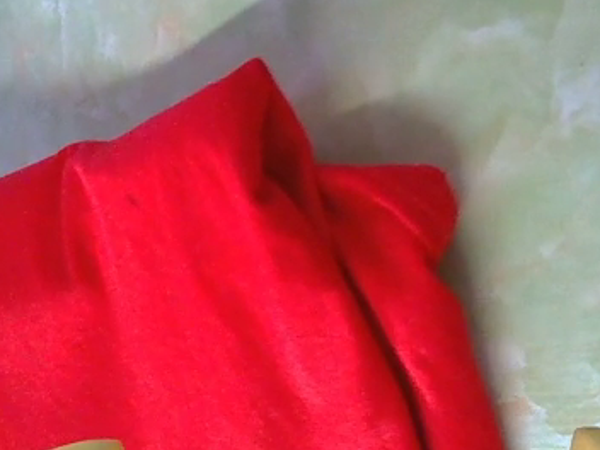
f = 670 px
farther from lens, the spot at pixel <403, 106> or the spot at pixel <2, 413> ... spot at pixel <2, 413>
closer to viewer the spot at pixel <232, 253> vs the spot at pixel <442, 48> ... spot at pixel <442, 48>
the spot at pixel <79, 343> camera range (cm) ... 22
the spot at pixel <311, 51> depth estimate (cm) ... 18
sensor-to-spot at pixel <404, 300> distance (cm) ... 16
